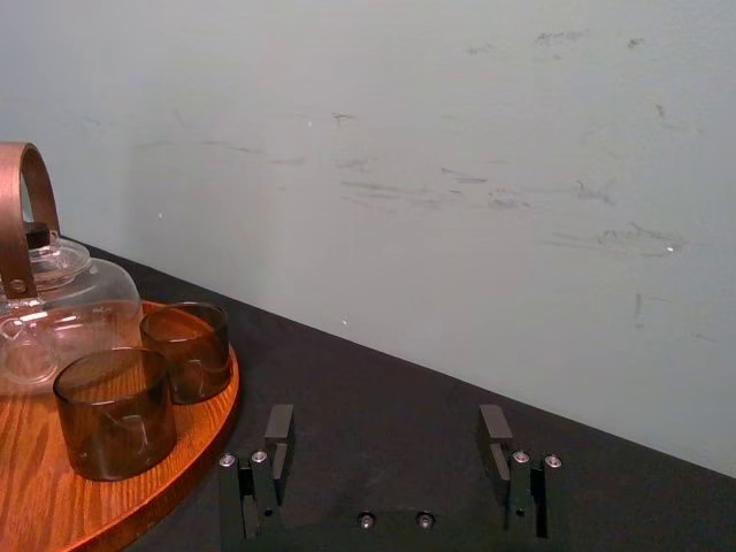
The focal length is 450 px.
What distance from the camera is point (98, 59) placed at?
56.5 cm

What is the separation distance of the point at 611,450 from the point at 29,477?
1.298 ft

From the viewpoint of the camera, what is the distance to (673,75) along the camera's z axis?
0.289 m

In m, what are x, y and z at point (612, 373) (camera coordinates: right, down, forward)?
(0.194, 0.073, 0.361)

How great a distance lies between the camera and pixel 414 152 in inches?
15.28

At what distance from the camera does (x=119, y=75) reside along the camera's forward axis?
21.74 inches

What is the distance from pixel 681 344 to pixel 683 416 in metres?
0.060

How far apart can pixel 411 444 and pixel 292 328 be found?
7.94 inches

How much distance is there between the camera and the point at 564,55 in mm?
315

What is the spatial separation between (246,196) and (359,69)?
0.618ft

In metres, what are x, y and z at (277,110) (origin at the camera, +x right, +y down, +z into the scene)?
(-0.092, -0.170, 0.447)

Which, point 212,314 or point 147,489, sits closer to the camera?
point 147,489

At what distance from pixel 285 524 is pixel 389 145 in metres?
0.303

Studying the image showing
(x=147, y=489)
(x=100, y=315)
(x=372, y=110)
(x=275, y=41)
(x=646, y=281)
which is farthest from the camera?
(x=275, y=41)

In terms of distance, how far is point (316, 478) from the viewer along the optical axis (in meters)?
0.295

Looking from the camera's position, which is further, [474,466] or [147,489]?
[474,466]

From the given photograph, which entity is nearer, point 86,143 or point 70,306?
point 70,306

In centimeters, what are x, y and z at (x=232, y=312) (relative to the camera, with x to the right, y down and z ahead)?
(-15.5, 3.3, 51.1)

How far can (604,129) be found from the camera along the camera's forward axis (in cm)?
31.6

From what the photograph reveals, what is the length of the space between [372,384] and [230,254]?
0.250 m

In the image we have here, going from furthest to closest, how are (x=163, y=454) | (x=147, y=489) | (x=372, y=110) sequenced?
(x=372, y=110), (x=163, y=454), (x=147, y=489)

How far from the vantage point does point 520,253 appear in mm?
369

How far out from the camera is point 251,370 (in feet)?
1.330
